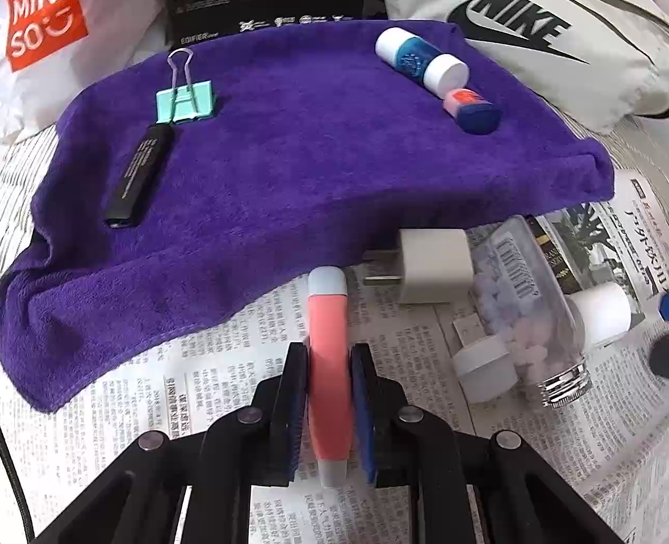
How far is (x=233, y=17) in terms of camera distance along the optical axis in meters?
0.243

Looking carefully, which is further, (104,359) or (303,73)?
(303,73)

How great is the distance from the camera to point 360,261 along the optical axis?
0.472 ft

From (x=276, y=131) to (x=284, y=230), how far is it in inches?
4.05

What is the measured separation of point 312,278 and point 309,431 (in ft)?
0.205

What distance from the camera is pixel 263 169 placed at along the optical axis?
168 mm

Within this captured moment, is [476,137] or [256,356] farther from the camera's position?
[476,137]

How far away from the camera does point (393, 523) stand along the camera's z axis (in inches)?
3.70

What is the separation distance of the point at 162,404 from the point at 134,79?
239 millimetres

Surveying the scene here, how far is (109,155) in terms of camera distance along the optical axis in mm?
173

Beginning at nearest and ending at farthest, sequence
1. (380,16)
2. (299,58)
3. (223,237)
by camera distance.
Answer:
(223,237) < (299,58) < (380,16)

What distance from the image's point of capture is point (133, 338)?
0.388 ft

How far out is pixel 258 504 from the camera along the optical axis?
0.317 feet

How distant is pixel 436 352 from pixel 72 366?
0.167 m

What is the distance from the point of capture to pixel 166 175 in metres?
0.165

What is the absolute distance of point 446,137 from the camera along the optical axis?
0.190 metres

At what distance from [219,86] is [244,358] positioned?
0.207 m

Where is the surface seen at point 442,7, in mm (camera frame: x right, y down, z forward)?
(112, -268, 230)

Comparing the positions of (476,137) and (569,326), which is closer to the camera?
(569,326)

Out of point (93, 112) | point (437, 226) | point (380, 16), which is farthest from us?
point (380, 16)

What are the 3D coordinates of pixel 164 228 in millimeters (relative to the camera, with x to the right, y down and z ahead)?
(-87, -23, 148)

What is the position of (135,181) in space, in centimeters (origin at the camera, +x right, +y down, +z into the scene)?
(-11.2, -5.1, 15.0)
